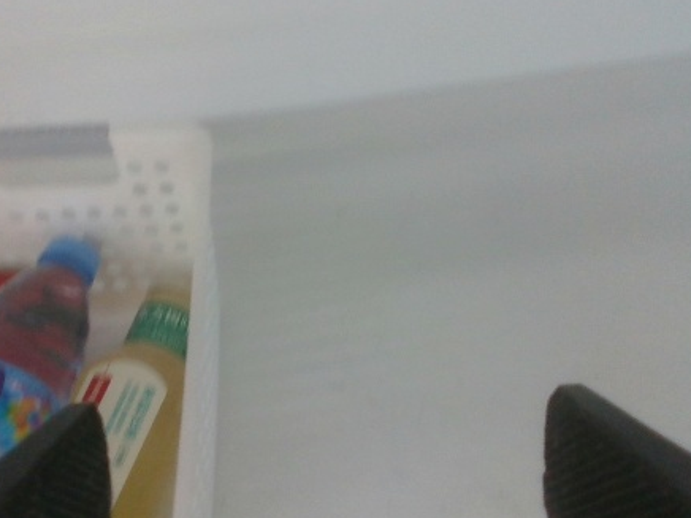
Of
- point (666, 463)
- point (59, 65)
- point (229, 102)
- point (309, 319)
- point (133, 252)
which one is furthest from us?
point (229, 102)

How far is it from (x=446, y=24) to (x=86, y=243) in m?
0.34

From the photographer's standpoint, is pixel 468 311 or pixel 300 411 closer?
pixel 300 411

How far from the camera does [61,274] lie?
0.40 m

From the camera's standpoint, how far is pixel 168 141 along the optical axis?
1.258 ft

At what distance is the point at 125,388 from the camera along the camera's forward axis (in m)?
0.37

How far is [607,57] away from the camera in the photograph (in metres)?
0.65

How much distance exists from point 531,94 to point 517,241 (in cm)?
17.5

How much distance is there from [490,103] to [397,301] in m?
0.23

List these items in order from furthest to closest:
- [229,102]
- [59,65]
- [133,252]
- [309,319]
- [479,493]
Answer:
[229,102] > [59,65] > [309,319] > [133,252] > [479,493]

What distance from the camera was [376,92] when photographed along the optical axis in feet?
2.06

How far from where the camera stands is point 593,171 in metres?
0.57

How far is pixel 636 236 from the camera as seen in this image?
20.81 inches

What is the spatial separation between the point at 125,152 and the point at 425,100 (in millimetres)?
323

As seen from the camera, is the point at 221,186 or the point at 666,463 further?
the point at 221,186

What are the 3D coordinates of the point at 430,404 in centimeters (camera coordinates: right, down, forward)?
(5.2, 9.0, 44.5)

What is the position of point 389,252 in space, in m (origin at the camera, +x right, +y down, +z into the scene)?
(0.032, -0.005, 0.525)

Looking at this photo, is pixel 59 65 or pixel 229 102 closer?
pixel 59 65

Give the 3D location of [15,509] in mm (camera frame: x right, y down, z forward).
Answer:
(-39, 30, 84)

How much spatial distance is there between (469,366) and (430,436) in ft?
0.18

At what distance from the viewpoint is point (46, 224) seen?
16.58 inches

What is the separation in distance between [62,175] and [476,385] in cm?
27.7

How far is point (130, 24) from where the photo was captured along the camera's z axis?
53.2cm
